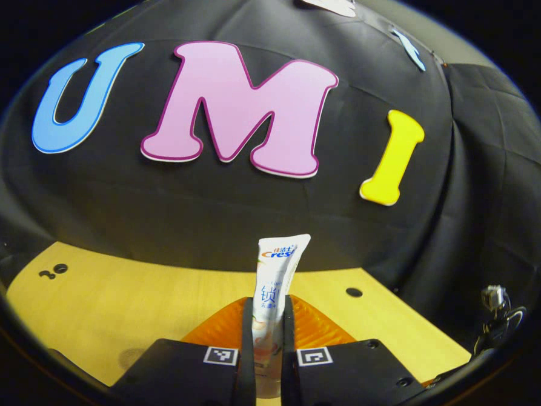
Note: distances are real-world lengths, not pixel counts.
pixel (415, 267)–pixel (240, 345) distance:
86.2 centimetres
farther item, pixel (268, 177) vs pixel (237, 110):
Pixel (268, 177)
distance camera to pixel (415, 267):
61.1 centimetres
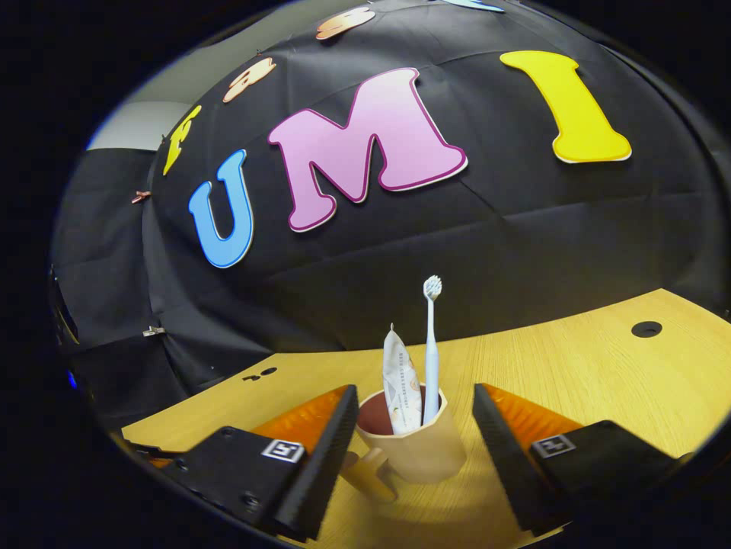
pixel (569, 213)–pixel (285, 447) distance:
45.0 centimetres
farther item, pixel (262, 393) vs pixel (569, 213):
Pixel (262, 393)
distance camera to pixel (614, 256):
25.1 centimetres
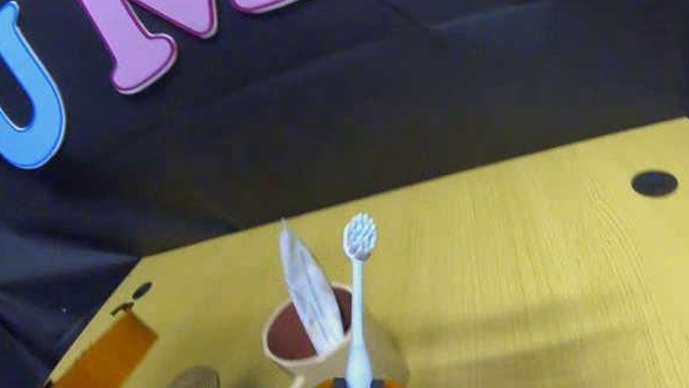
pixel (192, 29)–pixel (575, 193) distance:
48.4 centimetres
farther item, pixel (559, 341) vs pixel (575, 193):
Pixel (575, 193)
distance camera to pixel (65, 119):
48.0 centimetres
